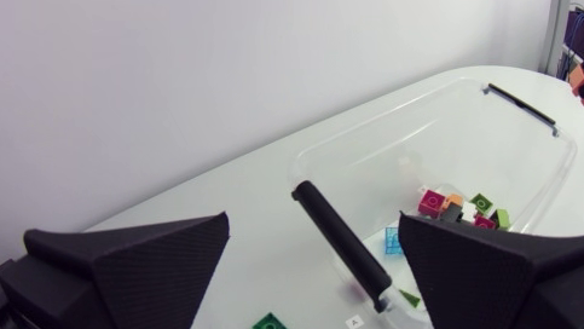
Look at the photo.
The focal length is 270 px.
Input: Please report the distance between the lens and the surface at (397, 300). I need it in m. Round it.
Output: 0.14 m.
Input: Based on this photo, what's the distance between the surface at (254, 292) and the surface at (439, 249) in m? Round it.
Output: 0.32 m.
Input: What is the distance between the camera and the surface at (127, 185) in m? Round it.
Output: 0.48 m.
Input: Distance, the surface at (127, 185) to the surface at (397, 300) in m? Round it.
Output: 0.52 m.
